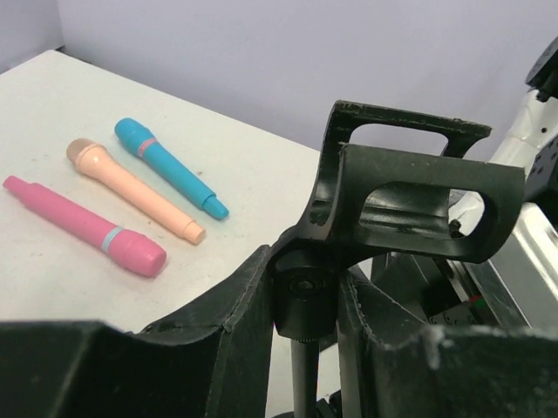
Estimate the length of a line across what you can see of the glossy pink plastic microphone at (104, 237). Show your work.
Real size ≈ 23.4 cm
Opposite edges: (5, 188), (162, 266)
Apparent size = √((162 - 5)² + (266 - 188)²) = 175 px
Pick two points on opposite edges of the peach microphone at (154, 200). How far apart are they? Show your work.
Real size ≈ 23.4 cm
Opposite edges: (69, 144), (205, 234)
Apparent size = √((205 - 69)² + (234 - 144)²) = 163 px
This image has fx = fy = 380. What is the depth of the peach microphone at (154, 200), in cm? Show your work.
Depth = focal length · real size / apparent size = 380 · 23.4 / 163 = 54.6 cm
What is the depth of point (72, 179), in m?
0.54
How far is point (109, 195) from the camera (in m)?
0.55
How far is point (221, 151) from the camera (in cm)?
68.6
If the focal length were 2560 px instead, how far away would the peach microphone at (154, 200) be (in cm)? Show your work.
Depth = focal length · real size / apparent size = 2560 · 23.4 / 163 = 367.5 cm
